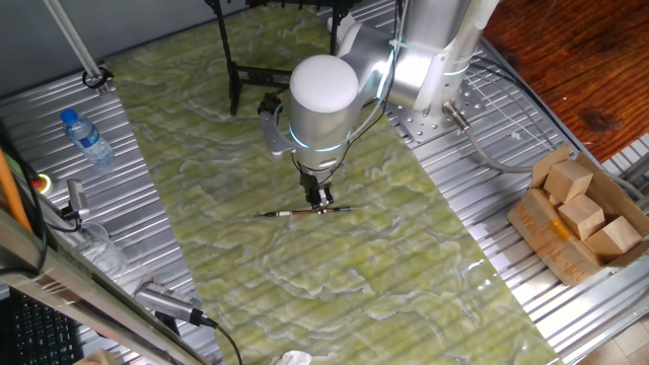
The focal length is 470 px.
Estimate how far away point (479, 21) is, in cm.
94.0
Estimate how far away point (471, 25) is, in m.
0.952
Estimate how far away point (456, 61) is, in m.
1.043
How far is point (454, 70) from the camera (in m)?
1.070
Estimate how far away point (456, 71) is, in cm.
107.5
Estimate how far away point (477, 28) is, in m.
0.964
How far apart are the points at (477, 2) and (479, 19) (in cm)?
5.0
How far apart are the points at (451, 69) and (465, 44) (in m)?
0.077
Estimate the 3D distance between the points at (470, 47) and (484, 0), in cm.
14.3
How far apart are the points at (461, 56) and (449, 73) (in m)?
0.055
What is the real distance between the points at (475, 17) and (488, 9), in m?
0.031
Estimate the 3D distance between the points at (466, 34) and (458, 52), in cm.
4.9
